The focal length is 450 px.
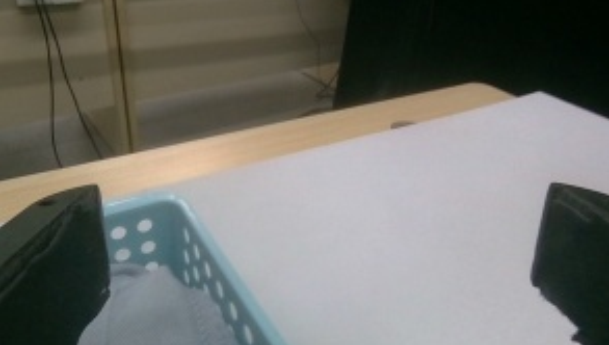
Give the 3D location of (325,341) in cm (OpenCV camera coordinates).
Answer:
(1.3, 10.6, 28.2)

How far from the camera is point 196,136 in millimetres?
1795

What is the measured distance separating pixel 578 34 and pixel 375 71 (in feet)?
1.995

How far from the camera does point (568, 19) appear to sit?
1.093 meters

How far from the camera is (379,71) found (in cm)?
153.5

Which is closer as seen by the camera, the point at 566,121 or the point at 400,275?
the point at 400,275

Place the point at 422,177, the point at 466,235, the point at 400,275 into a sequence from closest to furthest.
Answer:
1. the point at 400,275
2. the point at 466,235
3. the point at 422,177

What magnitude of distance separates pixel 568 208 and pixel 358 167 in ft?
1.231

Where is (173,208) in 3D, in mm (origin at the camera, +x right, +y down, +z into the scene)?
(-74, 21, 250)

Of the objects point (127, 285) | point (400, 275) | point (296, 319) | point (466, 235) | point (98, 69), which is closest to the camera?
point (127, 285)

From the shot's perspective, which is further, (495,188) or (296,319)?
(495,188)

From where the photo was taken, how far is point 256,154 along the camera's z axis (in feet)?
1.647

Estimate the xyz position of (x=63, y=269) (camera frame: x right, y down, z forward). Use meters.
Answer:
(-0.040, 0.016, 0.072)

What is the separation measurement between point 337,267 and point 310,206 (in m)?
0.072

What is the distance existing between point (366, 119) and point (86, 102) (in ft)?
3.550

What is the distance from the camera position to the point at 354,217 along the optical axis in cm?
39.0

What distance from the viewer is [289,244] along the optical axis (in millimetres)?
353

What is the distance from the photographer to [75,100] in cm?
133.4

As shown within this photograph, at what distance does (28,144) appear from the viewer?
5.100 ft

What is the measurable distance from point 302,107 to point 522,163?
5.485 feet

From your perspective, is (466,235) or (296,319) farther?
(466,235)

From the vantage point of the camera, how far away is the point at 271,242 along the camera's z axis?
0.353 metres

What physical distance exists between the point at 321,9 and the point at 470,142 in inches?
51.96
